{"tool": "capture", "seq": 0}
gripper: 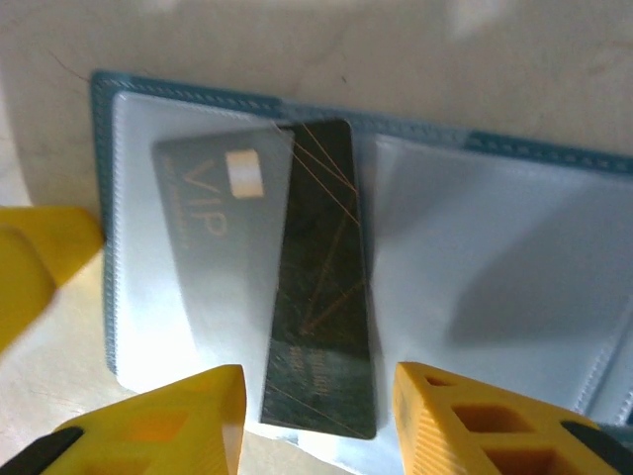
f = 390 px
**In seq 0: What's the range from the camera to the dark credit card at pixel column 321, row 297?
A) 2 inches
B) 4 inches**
B

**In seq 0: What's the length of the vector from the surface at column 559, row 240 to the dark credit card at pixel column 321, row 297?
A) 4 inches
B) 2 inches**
B

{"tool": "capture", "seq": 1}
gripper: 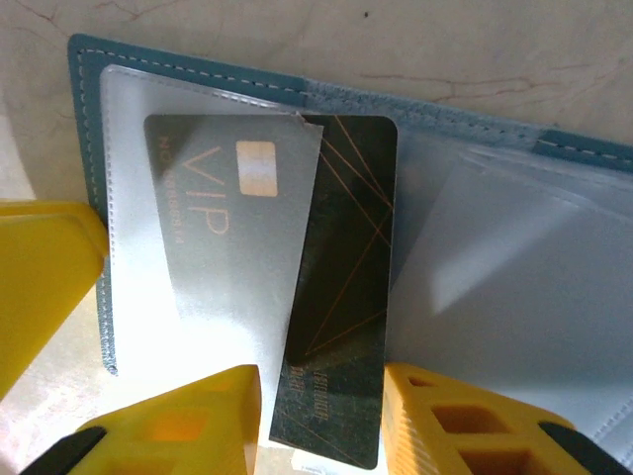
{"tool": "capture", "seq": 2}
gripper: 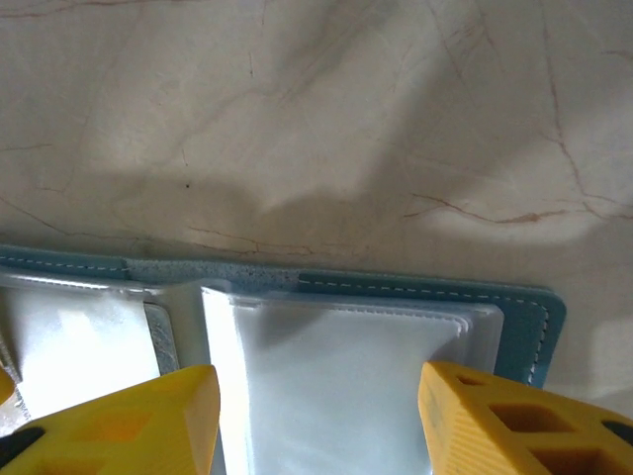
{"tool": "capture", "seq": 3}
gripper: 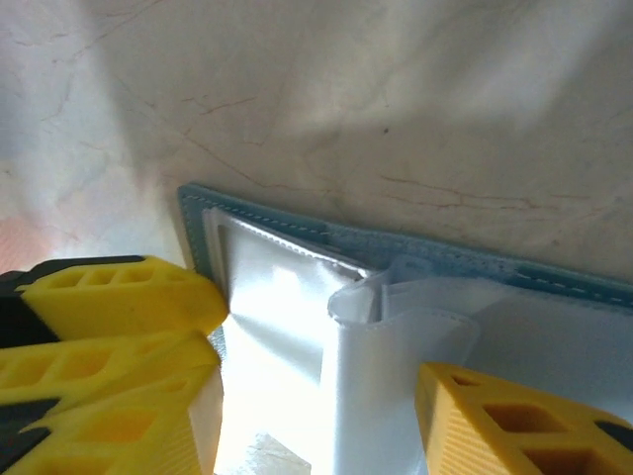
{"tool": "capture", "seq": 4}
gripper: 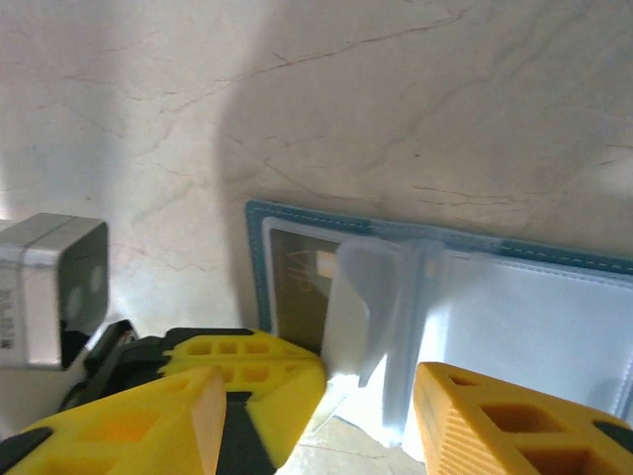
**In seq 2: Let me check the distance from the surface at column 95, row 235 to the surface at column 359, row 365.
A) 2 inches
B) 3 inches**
B

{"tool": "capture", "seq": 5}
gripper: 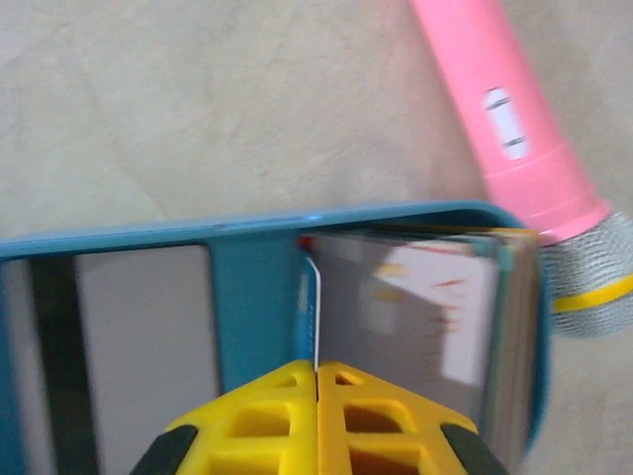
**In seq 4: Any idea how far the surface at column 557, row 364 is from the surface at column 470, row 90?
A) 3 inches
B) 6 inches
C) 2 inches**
A

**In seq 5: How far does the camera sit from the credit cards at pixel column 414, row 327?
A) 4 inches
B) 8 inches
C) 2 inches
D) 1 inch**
A

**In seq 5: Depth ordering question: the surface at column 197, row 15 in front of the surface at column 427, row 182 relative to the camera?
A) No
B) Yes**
B

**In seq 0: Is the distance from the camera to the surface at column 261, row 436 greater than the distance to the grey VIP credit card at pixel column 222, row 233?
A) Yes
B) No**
A

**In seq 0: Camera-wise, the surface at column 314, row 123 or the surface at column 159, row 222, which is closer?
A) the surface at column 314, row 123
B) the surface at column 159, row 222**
A

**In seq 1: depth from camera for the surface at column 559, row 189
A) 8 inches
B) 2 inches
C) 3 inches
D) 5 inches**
C

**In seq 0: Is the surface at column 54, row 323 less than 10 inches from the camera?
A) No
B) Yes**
B

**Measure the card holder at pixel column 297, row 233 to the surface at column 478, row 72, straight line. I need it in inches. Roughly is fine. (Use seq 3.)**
2 inches

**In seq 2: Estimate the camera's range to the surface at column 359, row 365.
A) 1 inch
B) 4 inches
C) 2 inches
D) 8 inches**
B

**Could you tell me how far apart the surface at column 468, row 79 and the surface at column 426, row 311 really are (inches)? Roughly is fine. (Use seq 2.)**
2 inches

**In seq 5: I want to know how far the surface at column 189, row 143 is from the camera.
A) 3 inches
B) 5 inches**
B

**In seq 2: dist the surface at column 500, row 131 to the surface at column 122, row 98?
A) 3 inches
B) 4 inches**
A

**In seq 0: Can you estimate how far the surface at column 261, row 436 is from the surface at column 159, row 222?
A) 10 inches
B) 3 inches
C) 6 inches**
B

